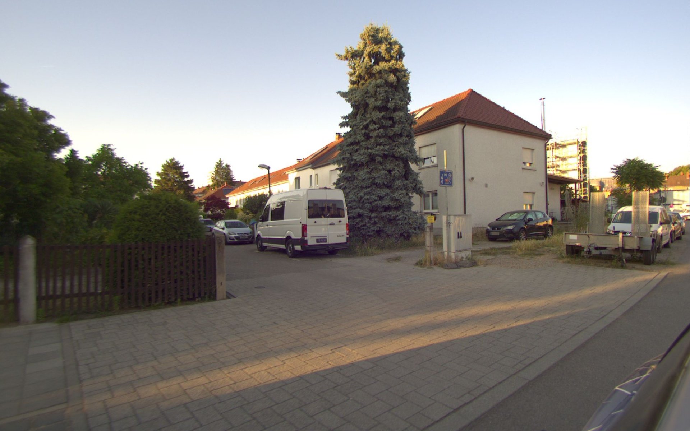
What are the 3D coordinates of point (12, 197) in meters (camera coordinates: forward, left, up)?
(8.46, 7.77, 0.31)

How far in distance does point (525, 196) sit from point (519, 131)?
376cm

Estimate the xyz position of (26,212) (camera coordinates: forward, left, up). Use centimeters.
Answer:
(905, 798, -3)

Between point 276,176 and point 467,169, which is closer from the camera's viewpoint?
point 467,169

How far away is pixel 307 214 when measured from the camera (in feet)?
41.5

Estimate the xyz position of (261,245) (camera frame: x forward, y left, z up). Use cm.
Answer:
(1651, 365, -150)

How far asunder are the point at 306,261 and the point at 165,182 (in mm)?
63254

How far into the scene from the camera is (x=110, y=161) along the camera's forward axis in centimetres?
1976

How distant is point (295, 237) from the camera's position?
1312 centimetres

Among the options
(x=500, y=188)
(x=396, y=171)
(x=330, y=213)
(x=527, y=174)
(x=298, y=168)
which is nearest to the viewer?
(x=330, y=213)

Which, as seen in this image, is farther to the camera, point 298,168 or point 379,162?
point 298,168

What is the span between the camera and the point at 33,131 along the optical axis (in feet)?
26.4

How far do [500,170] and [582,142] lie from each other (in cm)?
4529

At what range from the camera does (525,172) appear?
70.9 ft

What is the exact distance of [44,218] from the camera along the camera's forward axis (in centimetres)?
943

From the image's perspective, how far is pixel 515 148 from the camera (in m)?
21.1

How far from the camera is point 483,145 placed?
1951cm

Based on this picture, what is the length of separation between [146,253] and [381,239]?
10668 mm

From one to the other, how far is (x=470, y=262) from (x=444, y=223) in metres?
1.34

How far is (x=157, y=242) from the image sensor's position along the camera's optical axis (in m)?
5.94

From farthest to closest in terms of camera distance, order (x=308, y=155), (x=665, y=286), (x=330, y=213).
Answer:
(x=308, y=155) → (x=330, y=213) → (x=665, y=286)

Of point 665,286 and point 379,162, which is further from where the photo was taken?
point 379,162

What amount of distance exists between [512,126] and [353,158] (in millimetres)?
10465
